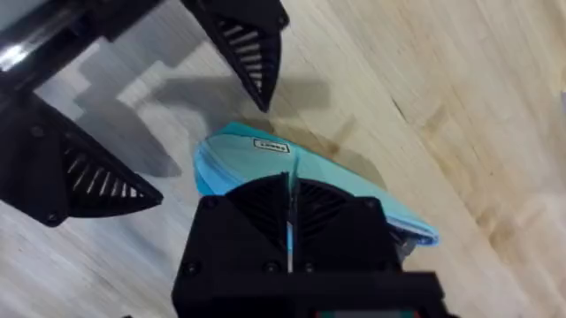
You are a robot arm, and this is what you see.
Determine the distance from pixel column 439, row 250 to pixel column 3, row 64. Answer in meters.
0.43
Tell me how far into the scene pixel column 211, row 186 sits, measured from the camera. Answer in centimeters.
28
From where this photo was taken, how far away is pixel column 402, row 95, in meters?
0.35
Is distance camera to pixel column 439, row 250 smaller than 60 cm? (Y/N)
Y
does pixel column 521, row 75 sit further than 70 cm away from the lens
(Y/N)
N
